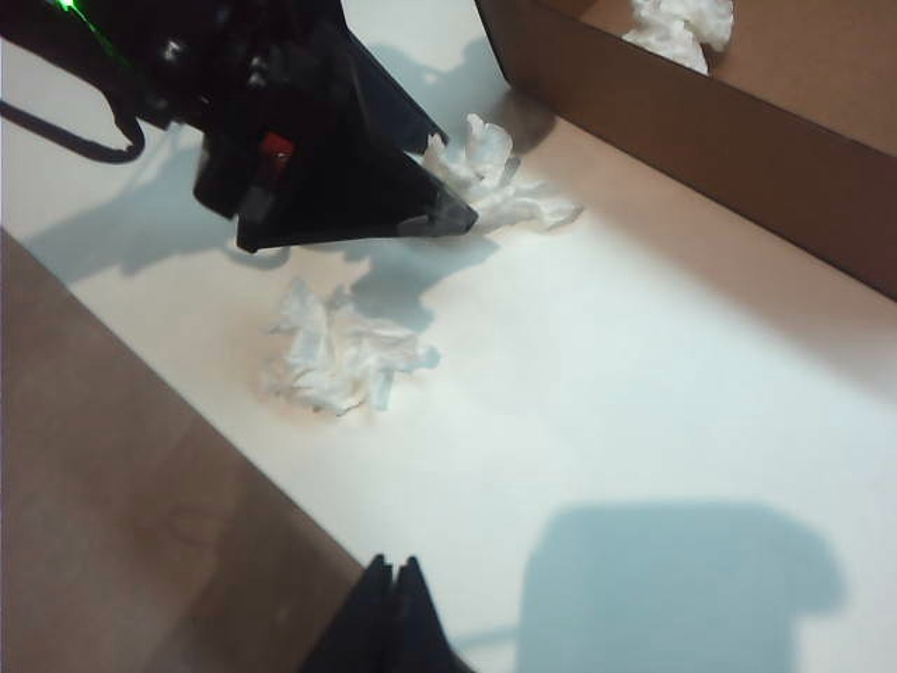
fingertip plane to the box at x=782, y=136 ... 13cm
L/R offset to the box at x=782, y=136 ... right 10cm
